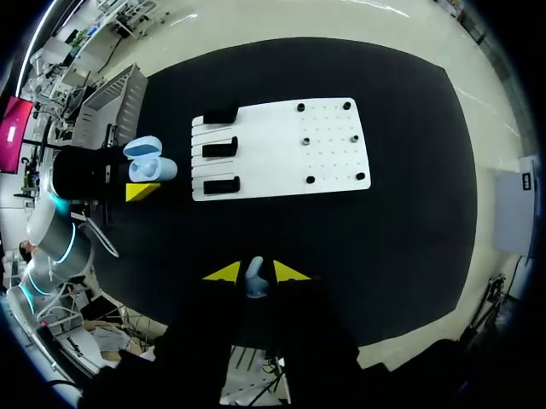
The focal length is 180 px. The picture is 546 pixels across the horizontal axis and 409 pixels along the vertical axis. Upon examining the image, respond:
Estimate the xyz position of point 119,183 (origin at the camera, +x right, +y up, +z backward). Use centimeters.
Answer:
(-17.8, 1.9, -17.1)

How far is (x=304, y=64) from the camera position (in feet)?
0.878

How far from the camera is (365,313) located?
246 millimetres

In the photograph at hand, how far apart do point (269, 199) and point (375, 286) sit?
24.5cm

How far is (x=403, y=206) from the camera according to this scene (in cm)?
23.8

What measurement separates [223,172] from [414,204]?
0.336 meters

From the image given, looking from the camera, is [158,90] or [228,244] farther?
[158,90]

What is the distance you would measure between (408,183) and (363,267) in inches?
6.50

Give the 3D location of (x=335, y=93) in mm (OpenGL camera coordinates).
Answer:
(128, 186, -259)

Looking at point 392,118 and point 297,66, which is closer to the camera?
point 392,118

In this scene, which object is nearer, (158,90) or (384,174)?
(384,174)

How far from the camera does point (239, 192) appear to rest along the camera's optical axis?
28.3 cm

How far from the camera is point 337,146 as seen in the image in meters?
0.256

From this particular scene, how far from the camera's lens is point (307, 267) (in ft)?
0.876

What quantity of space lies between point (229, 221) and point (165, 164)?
16.1cm

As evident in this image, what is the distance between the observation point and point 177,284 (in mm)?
310

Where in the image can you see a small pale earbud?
(255, 277)

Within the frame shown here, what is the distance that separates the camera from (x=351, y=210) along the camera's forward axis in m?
0.256
